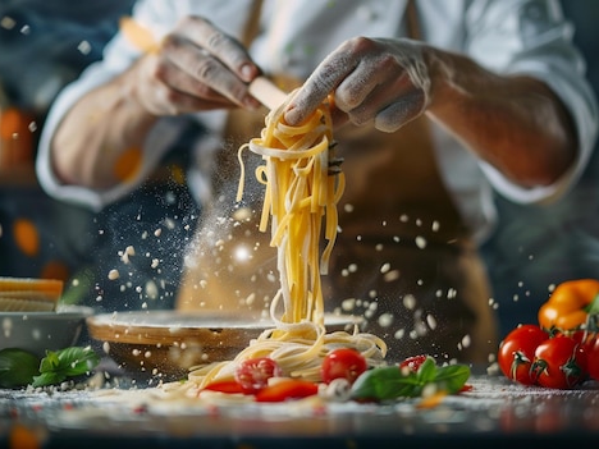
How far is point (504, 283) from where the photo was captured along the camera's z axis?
12.7 feet

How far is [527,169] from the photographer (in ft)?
12.2

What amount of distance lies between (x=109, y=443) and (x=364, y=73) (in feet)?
3.63

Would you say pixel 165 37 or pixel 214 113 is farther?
pixel 214 113

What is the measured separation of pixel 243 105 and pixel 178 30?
1.17 feet

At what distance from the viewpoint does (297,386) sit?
1863 millimetres

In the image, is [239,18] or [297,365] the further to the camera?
[239,18]

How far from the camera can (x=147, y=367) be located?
2266mm

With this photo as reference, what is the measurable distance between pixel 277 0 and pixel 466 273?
117cm

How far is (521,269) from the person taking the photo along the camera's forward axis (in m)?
3.90

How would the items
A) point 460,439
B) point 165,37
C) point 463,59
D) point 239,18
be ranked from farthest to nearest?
point 239,18 → point 463,59 → point 165,37 → point 460,439

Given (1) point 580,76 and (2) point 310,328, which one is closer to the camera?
(2) point 310,328

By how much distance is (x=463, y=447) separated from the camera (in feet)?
4.55

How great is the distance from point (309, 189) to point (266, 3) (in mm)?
1647

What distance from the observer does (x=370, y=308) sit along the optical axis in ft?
10.3

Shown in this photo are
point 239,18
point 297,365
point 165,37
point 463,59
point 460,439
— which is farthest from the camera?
point 239,18

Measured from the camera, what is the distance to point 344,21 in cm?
366

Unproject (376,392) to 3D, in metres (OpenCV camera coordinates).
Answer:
(0.13, 0.29, 1.80)

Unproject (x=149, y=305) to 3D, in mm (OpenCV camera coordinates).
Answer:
(-562, 302, 3992)

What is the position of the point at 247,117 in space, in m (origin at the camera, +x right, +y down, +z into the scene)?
(-0.18, -0.38, 3.77)

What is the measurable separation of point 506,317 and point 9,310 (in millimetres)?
2081

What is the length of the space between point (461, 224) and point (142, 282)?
5.08 ft

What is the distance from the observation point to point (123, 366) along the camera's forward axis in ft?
7.53
